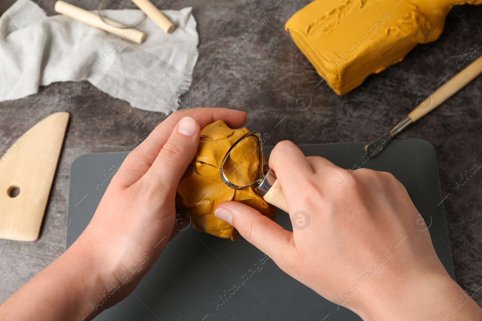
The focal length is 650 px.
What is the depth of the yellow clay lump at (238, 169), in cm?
44.0
